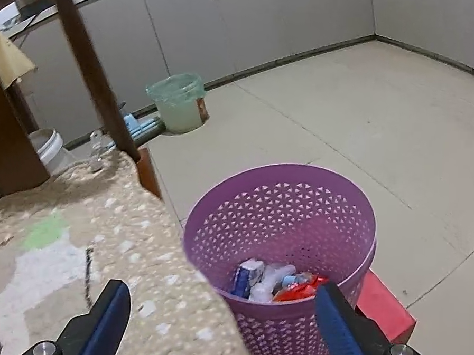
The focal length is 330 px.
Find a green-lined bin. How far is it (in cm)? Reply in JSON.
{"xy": [177, 103], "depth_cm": 135.0}
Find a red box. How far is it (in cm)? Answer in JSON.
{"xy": [383, 306], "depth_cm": 47.3}
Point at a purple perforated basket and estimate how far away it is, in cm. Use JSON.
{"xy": [280, 216], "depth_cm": 45.5}
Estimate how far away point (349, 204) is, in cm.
37.4
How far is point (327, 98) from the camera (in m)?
1.416
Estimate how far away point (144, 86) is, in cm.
162.4
